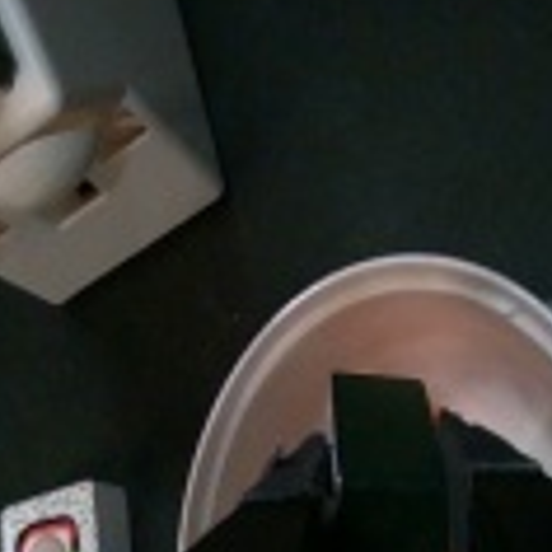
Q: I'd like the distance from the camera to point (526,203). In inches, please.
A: 8.4
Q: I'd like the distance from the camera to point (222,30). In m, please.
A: 0.270
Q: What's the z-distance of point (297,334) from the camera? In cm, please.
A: 19.1
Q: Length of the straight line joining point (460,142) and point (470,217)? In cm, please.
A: 1.9
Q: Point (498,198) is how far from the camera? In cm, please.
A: 21.8
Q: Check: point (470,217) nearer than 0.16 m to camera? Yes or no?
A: No
